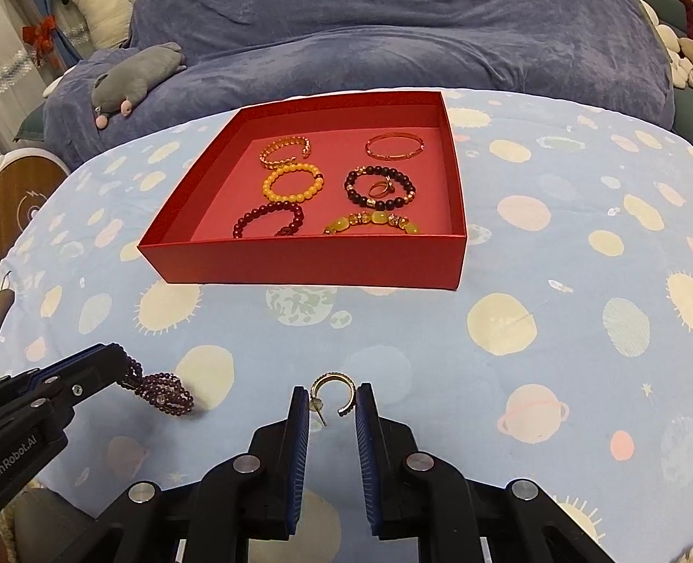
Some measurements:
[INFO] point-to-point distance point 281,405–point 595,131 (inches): 19.9
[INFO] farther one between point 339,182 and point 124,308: point 339,182
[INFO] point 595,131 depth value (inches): 13.8
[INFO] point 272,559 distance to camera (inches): 5.2
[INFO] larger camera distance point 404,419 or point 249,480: point 404,419
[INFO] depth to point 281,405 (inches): 7.5
